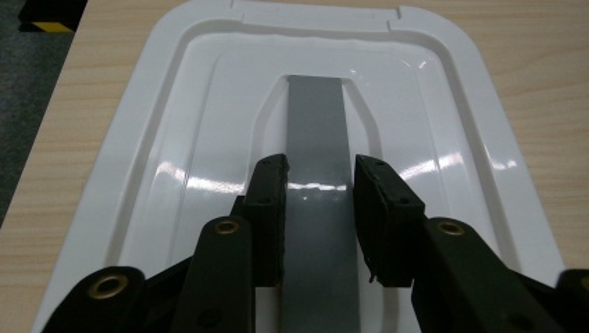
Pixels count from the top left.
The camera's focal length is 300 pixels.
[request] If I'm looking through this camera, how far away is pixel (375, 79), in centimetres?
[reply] 15.7 centimeters
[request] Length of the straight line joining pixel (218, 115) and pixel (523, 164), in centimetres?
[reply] 13.5 centimeters
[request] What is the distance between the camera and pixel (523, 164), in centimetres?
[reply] 12.7 centimeters
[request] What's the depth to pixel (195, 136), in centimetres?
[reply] 13.3 centimeters
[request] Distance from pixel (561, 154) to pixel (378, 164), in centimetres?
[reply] 10.8 centimeters
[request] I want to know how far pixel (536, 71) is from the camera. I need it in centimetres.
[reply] 16.6 centimeters
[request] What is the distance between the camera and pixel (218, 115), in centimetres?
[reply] 14.0 centimeters
